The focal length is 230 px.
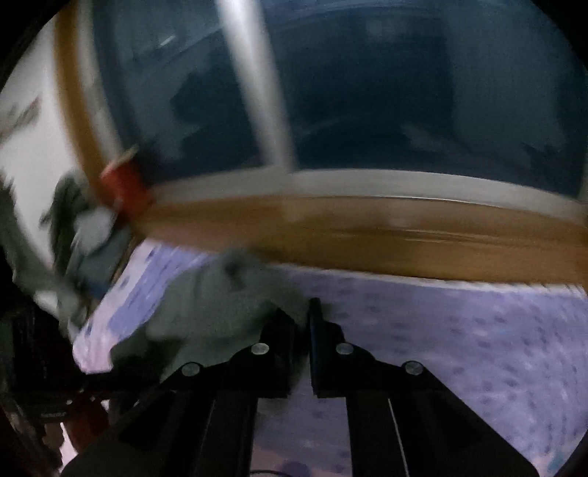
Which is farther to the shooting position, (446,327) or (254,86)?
(254,86)

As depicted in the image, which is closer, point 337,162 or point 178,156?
point 337,162

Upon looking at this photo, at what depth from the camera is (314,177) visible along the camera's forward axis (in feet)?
1.306

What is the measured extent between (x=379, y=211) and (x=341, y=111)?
171 millimetres

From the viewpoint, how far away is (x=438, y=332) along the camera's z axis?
0.764 feet

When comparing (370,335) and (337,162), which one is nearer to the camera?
(370,335)

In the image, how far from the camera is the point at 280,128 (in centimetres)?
36.1

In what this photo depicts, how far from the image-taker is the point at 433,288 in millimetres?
281

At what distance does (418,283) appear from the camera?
0.294 meters

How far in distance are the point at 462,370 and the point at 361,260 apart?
0.222 meters

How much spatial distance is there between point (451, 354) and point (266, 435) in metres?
0.236

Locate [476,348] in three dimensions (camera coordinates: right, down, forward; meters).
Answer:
(0.225, 0.128, 0.196)

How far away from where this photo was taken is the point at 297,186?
423mm

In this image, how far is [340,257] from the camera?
35.0cm

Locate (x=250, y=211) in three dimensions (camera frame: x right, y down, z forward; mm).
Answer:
(-85, -66, 399)

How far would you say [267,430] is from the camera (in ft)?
0.623

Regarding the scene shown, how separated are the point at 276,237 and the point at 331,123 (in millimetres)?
212
